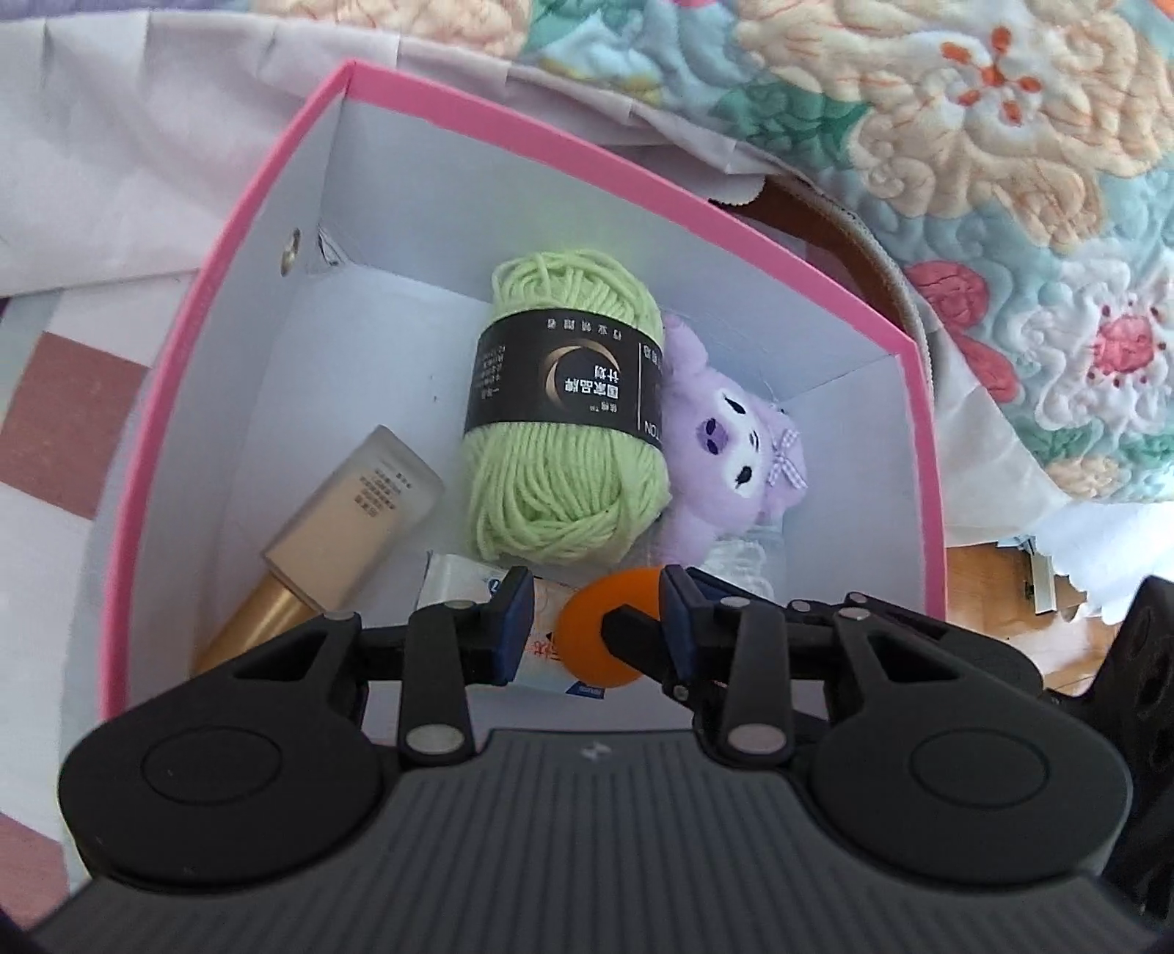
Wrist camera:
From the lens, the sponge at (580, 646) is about 19.1 cm away.
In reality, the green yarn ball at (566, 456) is 7.3 cm wide.
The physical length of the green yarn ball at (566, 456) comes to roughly 11.9 cm.
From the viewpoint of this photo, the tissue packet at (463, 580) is 19.6 cm away.
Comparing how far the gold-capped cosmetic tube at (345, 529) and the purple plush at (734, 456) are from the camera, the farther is the purple plush.
